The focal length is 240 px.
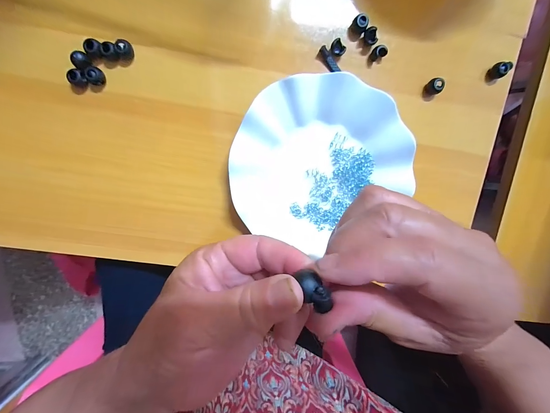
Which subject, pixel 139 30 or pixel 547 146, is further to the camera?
pixel 547 146

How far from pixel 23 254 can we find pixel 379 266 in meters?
0.949

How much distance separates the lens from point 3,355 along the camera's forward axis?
3.816 feet

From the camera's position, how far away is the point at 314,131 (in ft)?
0.817

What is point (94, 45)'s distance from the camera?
22.1 centimetres

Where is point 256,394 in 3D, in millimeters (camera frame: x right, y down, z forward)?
(-18, 181, 230)

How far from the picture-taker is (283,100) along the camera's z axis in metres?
0.230

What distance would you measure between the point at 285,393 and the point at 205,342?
0.175m

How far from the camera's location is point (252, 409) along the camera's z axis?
216mm

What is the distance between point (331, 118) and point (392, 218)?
166 millimetres

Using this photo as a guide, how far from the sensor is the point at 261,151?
0.241m

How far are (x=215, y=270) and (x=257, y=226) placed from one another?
11.0cm

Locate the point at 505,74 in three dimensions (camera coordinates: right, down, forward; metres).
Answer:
(0.249, -0.142, 0.256)

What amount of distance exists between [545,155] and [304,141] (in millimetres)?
285

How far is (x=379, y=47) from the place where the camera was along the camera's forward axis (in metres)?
0.235

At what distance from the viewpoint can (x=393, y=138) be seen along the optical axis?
241 mm

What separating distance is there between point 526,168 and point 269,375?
0.372 meters

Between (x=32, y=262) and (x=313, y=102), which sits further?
(x=32, y=262)

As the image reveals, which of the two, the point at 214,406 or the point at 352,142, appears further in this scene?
the point at 352,142

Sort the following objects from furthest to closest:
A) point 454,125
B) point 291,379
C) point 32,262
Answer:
point 32,262 → point 454,125 → point 291,379

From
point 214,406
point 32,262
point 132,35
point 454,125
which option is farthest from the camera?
point 32,262

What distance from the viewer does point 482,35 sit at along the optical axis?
265 millimetres

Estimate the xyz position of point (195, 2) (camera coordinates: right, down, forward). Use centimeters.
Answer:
(-7.6, -19.6, 22.9)
